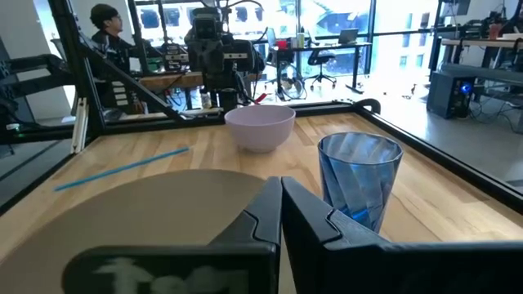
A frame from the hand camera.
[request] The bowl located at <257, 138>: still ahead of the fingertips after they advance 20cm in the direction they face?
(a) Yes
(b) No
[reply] (a) Yes
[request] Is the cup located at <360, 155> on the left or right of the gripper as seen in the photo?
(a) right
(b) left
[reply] (a) right
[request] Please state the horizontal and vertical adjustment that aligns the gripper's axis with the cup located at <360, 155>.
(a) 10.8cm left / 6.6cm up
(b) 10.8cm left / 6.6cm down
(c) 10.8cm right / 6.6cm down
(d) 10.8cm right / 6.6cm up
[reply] (c) 10.8cm right / 6.6cm down
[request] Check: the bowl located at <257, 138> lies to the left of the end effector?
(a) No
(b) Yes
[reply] (b) Yes
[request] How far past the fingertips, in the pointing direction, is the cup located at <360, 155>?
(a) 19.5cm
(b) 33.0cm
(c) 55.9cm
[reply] (a) 19.5cm
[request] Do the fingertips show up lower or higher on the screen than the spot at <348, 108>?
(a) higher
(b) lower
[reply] (b) lower
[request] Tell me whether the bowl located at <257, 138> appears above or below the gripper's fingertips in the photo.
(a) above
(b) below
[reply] (a) above
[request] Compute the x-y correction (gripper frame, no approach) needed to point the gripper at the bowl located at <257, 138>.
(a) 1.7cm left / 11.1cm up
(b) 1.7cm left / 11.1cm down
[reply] (b) 1.7cm left / 11.1cm down
